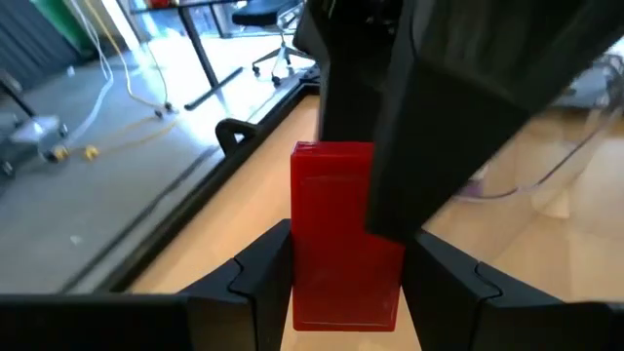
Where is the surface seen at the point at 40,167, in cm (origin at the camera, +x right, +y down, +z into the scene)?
(-213.5, -8.9, 242.9)

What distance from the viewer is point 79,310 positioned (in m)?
0.035

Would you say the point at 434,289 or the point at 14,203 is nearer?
the point at 434,289

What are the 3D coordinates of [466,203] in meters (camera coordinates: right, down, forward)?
(0.158, 0.026, 0.328)

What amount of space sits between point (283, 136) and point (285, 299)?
421 millimetres

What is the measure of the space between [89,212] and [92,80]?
2.725m

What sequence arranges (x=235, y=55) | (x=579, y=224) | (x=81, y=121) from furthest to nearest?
(x=235, y=55), (x=81, y=121), (x=579, y=224)

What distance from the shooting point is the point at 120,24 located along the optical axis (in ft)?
13.928

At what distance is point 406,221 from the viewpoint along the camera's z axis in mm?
67

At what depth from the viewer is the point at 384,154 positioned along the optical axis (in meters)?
0.063

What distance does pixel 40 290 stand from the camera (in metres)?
1.502

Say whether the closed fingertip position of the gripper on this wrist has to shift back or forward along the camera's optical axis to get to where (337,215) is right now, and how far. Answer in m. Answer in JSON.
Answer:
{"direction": "back", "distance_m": 0.021}

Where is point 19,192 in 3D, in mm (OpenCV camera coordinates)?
(-2088, 98, 2205)

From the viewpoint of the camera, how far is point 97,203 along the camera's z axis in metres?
1.946

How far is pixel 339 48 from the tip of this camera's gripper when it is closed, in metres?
0.071

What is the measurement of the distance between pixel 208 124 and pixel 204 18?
2.014m

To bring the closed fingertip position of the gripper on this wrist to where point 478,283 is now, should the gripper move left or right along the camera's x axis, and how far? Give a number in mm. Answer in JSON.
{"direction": "right", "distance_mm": 23}

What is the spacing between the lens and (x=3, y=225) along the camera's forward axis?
195.4 centimetres

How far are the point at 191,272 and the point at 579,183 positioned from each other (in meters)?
0.410

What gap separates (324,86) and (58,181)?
9.149 feet

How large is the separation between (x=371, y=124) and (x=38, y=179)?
2.973 meters

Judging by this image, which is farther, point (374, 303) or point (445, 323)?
point (374, 303)

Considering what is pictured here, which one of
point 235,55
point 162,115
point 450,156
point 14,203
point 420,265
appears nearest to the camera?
point 450,156

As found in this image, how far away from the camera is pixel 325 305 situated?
99 millimetres

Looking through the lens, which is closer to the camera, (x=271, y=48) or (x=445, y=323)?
(x=445, y=323)

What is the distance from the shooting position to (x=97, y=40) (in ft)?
14.170

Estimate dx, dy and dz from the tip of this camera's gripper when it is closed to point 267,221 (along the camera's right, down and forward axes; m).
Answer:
(-0.064, 0.031, 0.254)
